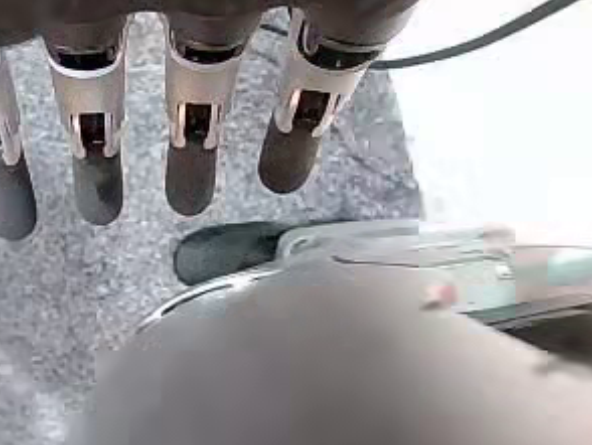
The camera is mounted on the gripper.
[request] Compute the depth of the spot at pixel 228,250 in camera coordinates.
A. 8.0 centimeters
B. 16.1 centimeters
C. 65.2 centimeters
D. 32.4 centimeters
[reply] C.
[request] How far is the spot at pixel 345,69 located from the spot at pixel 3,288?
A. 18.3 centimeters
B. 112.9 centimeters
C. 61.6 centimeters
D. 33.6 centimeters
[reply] C.
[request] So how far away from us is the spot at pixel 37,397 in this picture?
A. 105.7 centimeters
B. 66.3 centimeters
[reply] B.
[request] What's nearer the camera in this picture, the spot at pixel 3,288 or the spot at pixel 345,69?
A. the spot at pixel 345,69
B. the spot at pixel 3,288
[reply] A.
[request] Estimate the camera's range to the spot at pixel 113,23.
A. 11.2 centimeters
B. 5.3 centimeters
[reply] A.
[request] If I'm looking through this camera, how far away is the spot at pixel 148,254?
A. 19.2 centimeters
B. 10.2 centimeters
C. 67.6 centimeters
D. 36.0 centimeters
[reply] C.
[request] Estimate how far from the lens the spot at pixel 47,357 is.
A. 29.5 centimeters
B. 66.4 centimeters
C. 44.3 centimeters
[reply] B.
